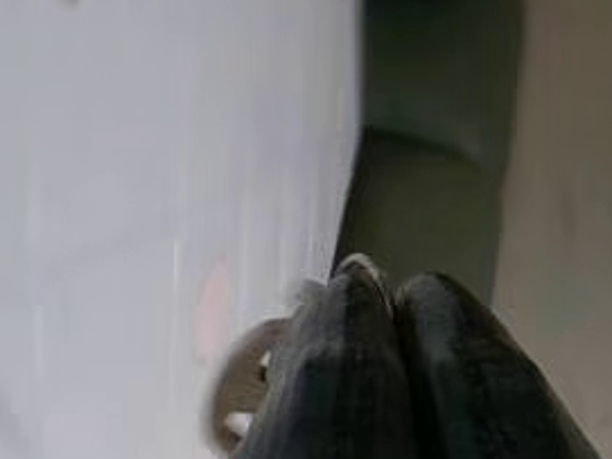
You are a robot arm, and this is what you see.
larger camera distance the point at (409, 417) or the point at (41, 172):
The point at (41, 172)
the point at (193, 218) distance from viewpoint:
0.327 meters
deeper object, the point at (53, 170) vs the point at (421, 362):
The point at (53, 170)
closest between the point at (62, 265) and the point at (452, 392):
The point at (452, 392)
